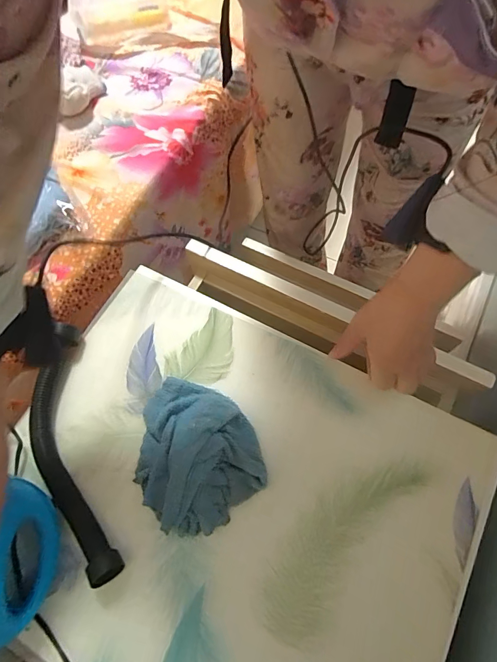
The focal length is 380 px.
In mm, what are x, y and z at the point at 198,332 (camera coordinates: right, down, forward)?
(-64, 2, 490)

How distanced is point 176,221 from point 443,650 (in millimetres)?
634

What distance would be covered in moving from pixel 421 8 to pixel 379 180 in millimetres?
430

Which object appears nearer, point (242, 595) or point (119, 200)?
point (242, 595)

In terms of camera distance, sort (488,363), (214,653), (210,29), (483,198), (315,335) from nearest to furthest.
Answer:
(483,198)
(214,653)
(315,335)
(210,29)
(488,363)

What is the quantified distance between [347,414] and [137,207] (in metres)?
0.406

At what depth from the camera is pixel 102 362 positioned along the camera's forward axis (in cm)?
48.1

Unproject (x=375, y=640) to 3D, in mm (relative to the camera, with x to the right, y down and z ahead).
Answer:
(118, 289, 356)

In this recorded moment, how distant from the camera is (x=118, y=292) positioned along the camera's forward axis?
1.695 ft

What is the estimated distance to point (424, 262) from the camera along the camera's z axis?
0.352m

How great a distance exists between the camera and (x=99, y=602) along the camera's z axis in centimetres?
37.5

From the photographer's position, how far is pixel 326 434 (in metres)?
0.434

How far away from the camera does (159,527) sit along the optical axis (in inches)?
15.59

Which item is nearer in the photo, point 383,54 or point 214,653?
point 383,54

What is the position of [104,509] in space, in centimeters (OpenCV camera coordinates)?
(-15.3, 18.9, 40.4)

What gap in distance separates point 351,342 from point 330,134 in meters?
0.400

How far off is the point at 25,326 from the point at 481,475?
46.9cm

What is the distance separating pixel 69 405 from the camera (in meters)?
0.460

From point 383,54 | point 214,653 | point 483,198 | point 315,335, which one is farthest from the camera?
point 315,335

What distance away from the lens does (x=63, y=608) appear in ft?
1.221

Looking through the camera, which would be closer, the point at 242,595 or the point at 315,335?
the point at 242,595

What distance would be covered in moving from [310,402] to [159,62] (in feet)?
2.055

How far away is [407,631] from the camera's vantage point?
357mm
